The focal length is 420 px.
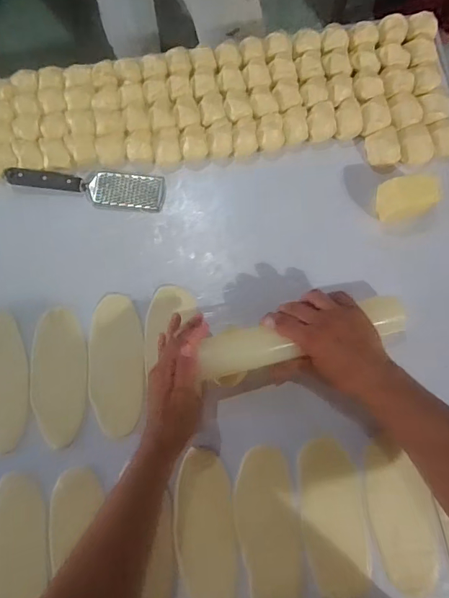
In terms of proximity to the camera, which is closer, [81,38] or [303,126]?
[303,126]

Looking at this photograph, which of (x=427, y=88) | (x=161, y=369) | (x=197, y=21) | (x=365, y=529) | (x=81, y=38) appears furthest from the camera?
(x=81, y=38)

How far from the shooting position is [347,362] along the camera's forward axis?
17.92 inches

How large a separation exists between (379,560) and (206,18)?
1136mm

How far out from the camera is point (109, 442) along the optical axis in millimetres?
558

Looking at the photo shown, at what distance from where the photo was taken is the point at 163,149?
1.960 ft

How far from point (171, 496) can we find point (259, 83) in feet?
1.899

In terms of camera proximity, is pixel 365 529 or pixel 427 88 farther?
pixel 427 88

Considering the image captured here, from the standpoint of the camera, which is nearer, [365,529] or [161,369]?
[161,369]

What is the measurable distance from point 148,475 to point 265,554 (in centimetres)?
19.8

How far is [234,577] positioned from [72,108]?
67.3 cm

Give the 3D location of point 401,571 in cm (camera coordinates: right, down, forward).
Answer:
(20.7, 31.9, 50.7)

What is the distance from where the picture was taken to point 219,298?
58.7cm

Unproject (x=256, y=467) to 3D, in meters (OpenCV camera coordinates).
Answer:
(0.040, 0.211, 0.537)

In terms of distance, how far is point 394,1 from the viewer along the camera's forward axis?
3.868 ft

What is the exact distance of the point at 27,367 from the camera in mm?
586

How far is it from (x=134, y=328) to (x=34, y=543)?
0.965ft

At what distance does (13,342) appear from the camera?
592mm

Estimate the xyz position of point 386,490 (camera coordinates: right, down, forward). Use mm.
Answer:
(195, 230, 517)

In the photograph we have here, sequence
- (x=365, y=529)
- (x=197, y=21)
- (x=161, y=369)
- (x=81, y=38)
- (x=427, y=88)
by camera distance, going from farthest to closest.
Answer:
(x=81, y=38) → (x=197, y=21) → (x=427, y=88) → (x=365, y=529) → (x=161, y=369)

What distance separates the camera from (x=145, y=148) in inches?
23.75

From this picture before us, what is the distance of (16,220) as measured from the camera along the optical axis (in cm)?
60.2

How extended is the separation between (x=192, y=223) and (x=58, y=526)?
17.18 inches
